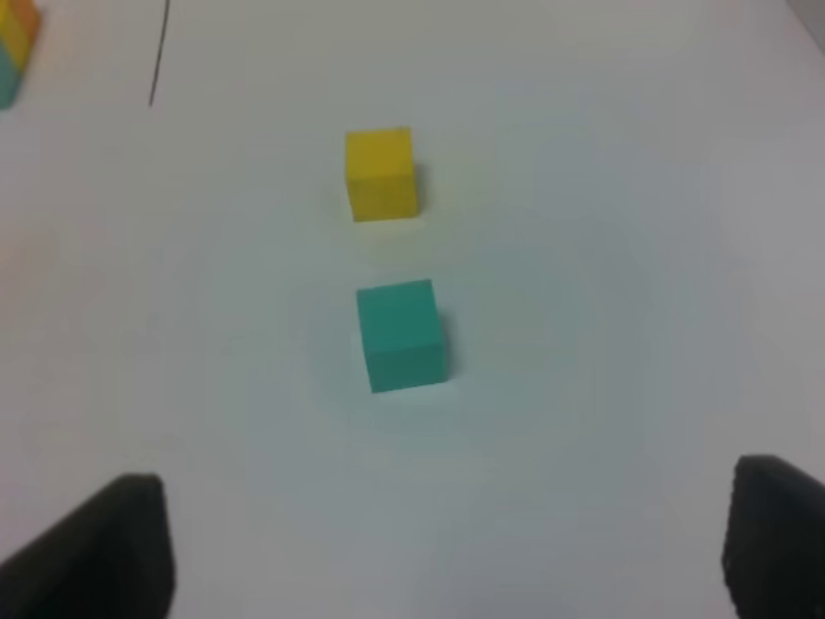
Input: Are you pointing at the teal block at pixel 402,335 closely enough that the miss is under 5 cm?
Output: no
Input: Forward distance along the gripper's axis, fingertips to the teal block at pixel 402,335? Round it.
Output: approximately 0.25 m
